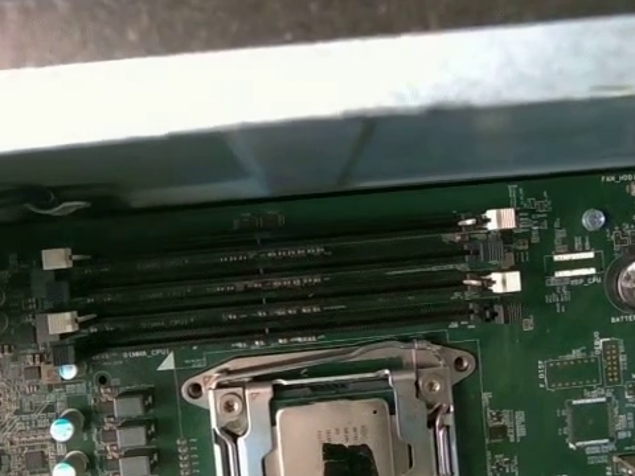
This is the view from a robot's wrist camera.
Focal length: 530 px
Question: camera to the silvery cpu cover at column 230, row 415 distance pls
Answer in a sentence.
Answer: The distance from the camera to the silvery cpu cover at column 230, row 415 is 17.4 cm.

Question: Is the gap between the camera and the surface at column 41, row 444 smaller than 40 cm? Write 1 for yes and 0 for no.
Answer: 1

Question: From where this photo was taken, how far away is the surface at column 208, row 317? Answer in a sentence.
Answer: The surface at column 208, row 317 has a depth from the camera of 18.0 cm.

Question: Camera-to-surface at column 537, row 259 range? Answer in a sentence.
Answer: Judging by eye, the surface at column 537, row 259 is 18.6 cm from the camera.

Question: Depth reading at the surface at column 125, row 415? Answer in a sentence.
Answer: Along the camera's viewing axis, the surface at column 125, row 415 is 17.6 cm out.

Question: From the camera, how far is the surface at column 552, row 352? Answer in a sentence.
Answer: The distance between the camera and the surface at column 552, row 352 comes out to 18.5 cm.

Question: How far does the surface at column 564, row 361 lie from the point of view of this shot? Answer in a sentence.
Answer: The picture puts the surface at column 564, row 361 at a depth of 18.5 cm.

Question: What is the distance between the camera and the surface at column 136, row 340? Answer in a sentence.
Answer: In camera coordinates, the surface at column 136, row 340 has a depth of 18.0 cm.

